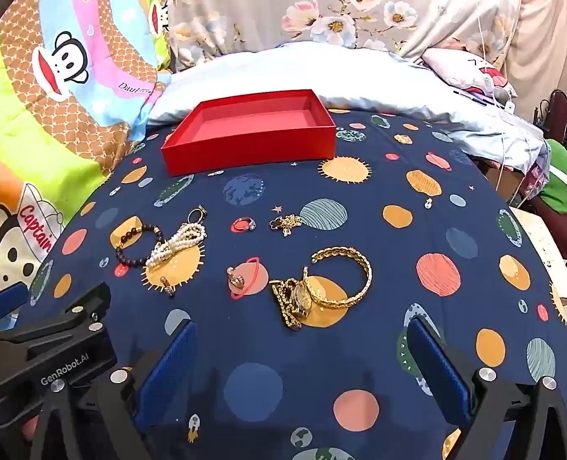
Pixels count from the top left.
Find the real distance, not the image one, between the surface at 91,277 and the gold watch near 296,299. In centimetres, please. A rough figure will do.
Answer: Straight line: 23 centimetres.
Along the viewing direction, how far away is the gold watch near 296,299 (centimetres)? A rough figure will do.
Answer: The camera is 18 centimetres from the gold watch near 296,299.
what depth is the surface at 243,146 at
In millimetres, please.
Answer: It's 325 millimetres away.
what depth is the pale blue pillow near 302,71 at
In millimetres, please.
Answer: The camera is 715 millimetres from the pale blue pillow near 302,71.
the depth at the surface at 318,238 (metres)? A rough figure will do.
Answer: Roughly 0.24 metres from the viewpoint.
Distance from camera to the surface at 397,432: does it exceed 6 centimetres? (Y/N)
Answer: Y
